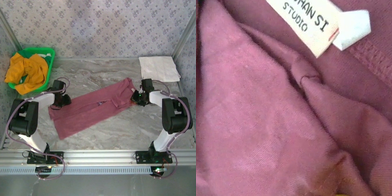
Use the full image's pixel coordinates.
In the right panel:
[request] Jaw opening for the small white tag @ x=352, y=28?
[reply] ~1.1 centimetres
